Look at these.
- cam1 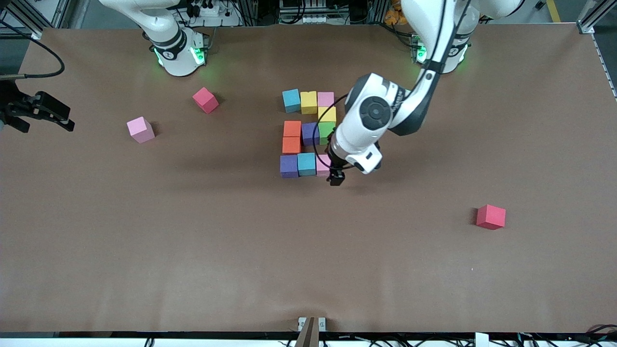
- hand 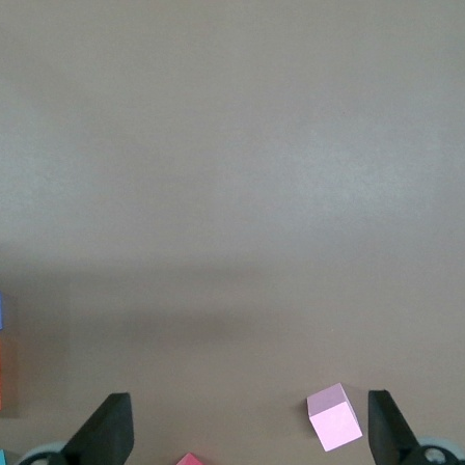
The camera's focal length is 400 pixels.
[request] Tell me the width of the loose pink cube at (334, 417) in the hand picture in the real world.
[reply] Something like 6.4 centimetres.
